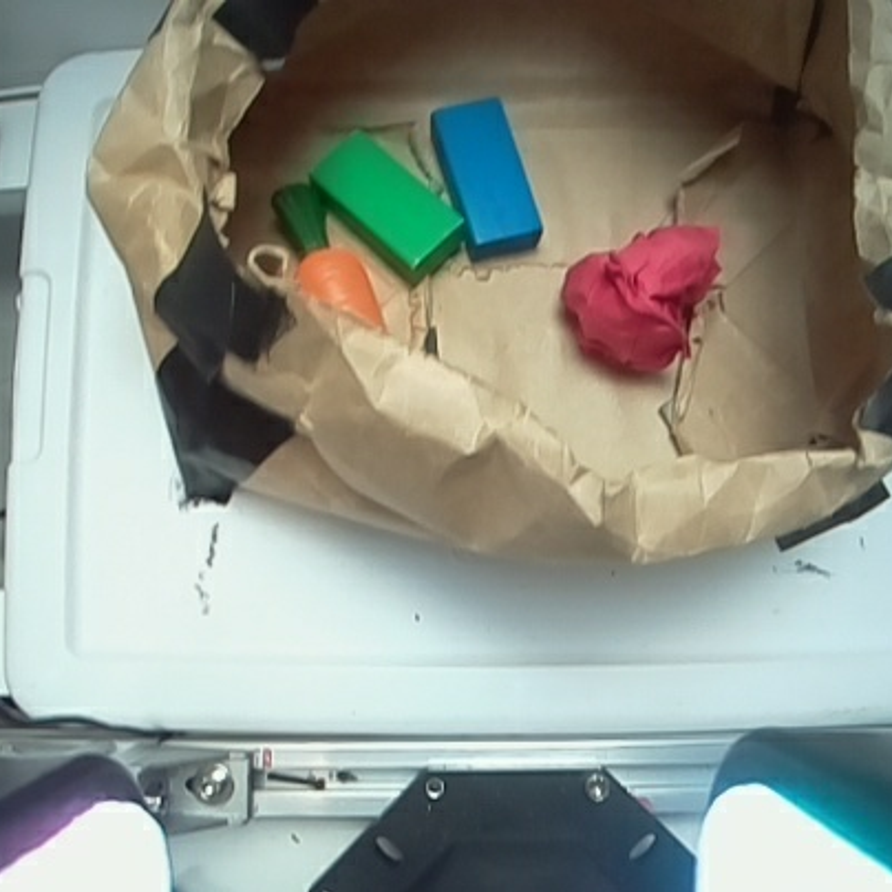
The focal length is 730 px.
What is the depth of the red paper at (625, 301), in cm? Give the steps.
Real span ≈ 5.3 cm
Opposite edges: (561, 301), (701, 301)
Span in pixels = 701 - 561 = 140 px
Distance = focal length * real span / span in pixels = 730 * 5.3 / 140 = 27.6 cm
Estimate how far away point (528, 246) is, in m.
0.304
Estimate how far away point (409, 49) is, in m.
0.305
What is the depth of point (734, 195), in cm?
30.2
